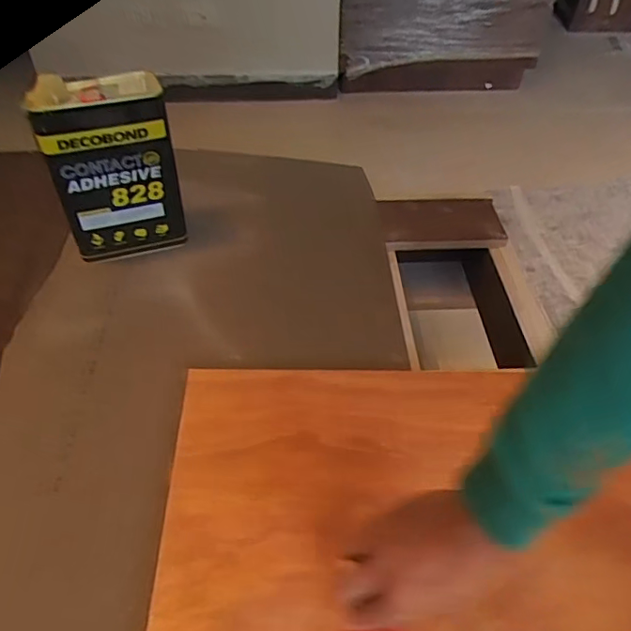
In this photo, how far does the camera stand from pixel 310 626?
46.9cm

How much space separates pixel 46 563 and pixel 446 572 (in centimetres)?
40.2

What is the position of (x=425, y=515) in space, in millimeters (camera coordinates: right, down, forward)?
(88, 160, 419)

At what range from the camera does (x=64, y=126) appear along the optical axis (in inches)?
25.97

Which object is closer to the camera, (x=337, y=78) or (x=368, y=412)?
(x=368, y=412)

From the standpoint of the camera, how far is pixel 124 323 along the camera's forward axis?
71.5 centimetres

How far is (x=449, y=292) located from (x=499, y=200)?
0.579m

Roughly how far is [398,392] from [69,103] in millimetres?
549

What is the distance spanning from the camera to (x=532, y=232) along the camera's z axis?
136.9 centimetres

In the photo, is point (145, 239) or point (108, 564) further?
point (145, 239)

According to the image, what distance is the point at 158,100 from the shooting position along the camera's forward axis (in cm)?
67.9

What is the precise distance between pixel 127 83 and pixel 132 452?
479 mm

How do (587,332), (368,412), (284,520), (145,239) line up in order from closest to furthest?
(587,332), (284,520), (368,412), (145,239)

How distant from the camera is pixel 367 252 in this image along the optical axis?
0.881 meters

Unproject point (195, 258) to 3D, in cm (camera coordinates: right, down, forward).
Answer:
(-19.2, -9.1, 84.1)

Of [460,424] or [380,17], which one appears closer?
[460,424]

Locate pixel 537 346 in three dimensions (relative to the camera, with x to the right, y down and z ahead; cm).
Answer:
(48.1, 6.6, 113.4)

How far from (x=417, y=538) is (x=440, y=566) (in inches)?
1.02

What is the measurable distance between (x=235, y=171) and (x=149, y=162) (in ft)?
1.186

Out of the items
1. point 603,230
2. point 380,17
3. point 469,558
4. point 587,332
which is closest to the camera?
point 587,332

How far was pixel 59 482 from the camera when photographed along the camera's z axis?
1.857 ft

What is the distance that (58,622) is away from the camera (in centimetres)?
51.2

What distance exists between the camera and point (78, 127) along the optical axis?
669mm
